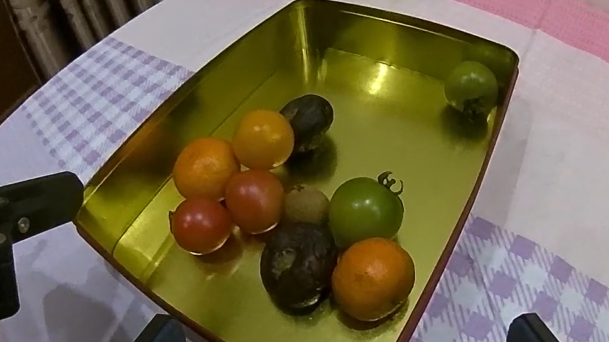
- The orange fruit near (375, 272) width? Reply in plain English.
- About 33 mm.
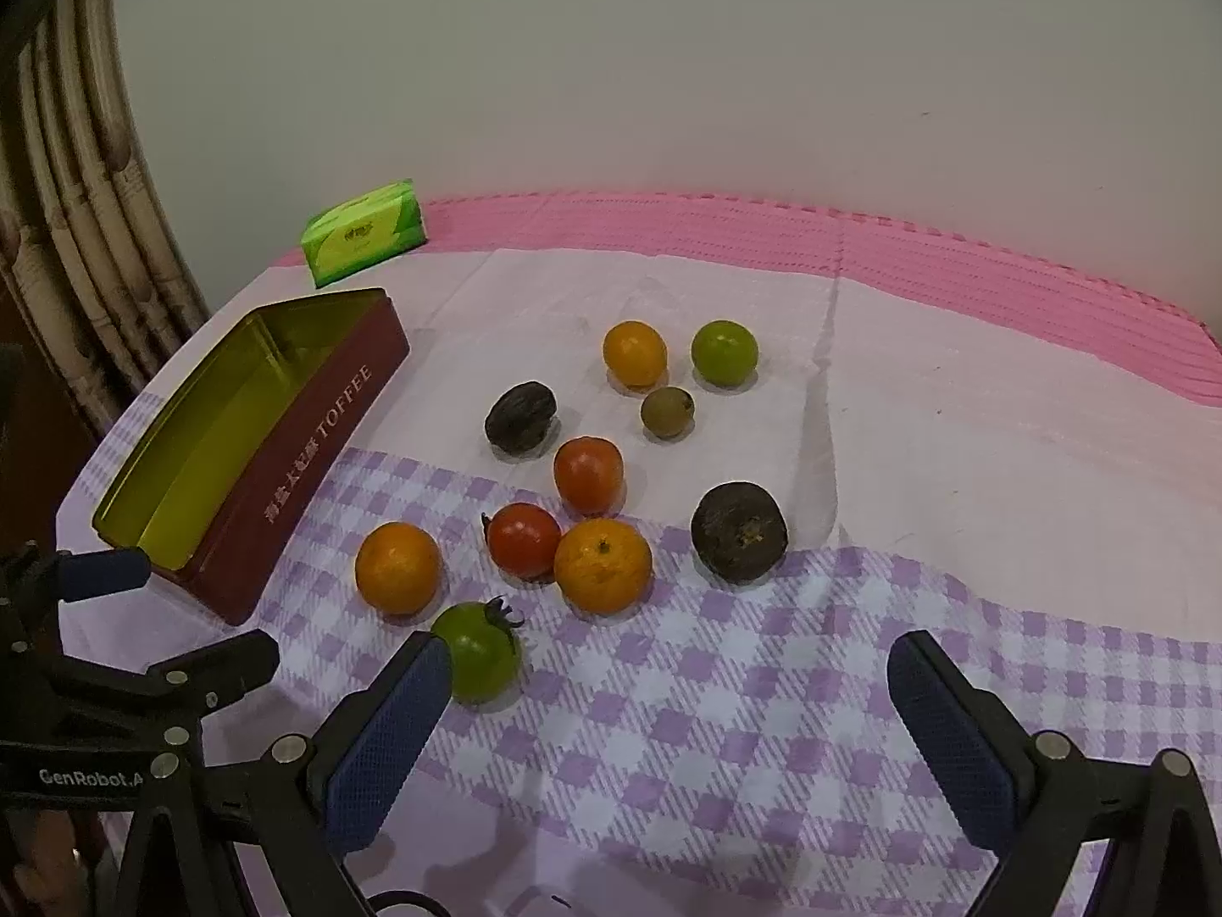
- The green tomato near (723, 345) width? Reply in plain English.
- About 37 mm.
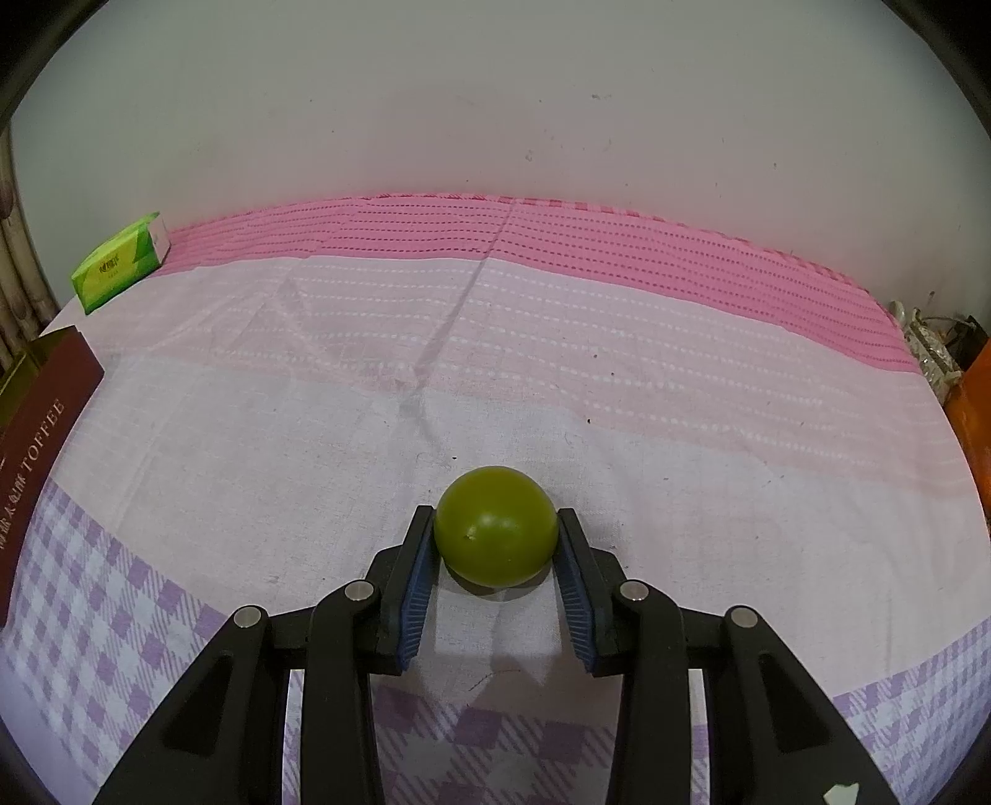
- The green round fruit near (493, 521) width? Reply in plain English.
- About 36 mm.
